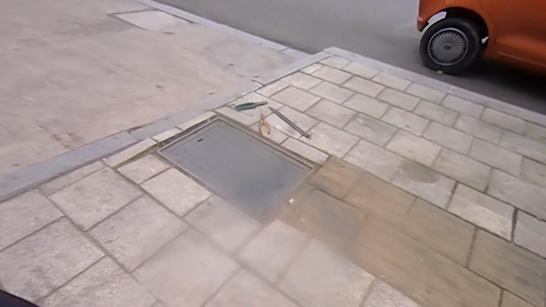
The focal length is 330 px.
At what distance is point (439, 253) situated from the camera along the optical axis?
1.186 m

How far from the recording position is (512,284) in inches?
43.67

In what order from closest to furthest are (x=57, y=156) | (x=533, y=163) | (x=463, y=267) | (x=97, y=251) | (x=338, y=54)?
(x=97, y=251) < (x=463, y=267) < (x=57, y=156) < (x=533, y=163) < (x=338, y=54)

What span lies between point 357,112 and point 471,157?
2.039ft

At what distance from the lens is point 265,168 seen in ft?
4.674

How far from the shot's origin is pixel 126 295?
0.941 m

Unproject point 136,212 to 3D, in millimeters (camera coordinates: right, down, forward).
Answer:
(-492, 213, 1178)

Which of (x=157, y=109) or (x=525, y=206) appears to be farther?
(x=157, y=109)

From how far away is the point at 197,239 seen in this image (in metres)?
1.112

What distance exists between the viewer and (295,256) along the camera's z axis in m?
1.064

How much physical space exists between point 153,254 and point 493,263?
118.3 centimetres

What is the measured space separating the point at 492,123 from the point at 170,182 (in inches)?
73.50

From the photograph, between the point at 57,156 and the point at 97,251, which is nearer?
the point at 97,251

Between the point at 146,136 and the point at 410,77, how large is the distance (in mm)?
1826

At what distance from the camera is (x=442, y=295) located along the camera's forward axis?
1057 mm

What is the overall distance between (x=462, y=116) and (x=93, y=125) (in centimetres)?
207.3

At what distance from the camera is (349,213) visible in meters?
1.255

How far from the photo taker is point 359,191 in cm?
137.2

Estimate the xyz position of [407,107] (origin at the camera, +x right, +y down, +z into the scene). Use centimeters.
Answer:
(82.4, -28.2, 201.1)

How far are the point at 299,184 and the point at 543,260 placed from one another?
36.82 inches

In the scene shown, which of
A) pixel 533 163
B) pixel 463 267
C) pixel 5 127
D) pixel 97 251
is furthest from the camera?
pixel 533 163

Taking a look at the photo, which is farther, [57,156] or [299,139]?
[299,139]

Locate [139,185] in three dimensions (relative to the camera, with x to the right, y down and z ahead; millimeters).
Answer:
(-518, 124, 1270)
